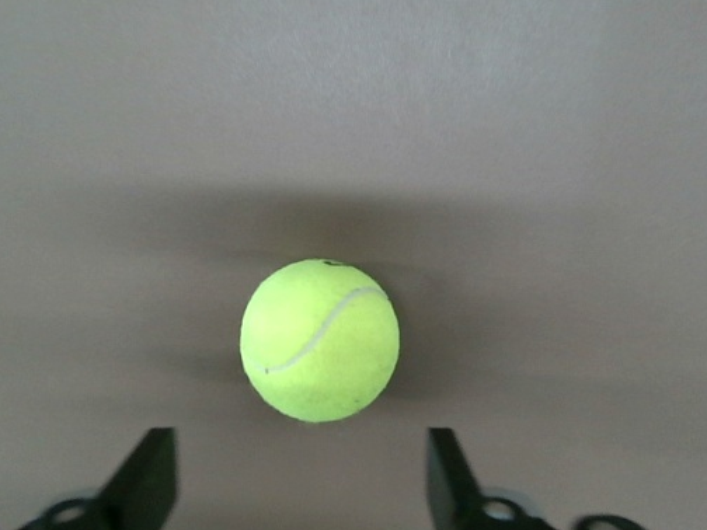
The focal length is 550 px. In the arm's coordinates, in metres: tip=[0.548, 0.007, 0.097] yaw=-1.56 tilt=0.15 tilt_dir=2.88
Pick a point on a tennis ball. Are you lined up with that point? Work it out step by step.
Tennis ball: at (320, 333)
Spot straight below the gripper: (313, 371)
Error right in the image ≈ 0.002 m
Error up in the image ≈ 0.015 m
Image right, in the arm's axes = (cos(yaw), sin(yaw)) = (cos(-1.56), sin(-1.56)) = (0.011, -1.000)
Image up, in the arm's axes = (-sin(yaw), cos(yaw)) = (1.000, 0.011)
Move = error right × image right + error up × image up = 0.002 × (0.011, -1.000) + 0.015 × (1.000, 0.011) = (0.015, -0.002) m
Target = tip + move = (0.548, 0.007) + (0.015, -0.002) = (0.563, 0.005) m
Distance to move = √(0.015² + (-0.002)²) = 0.015 m
Lined up (within 0.02 m)? 0.015 < 0.02, so yes
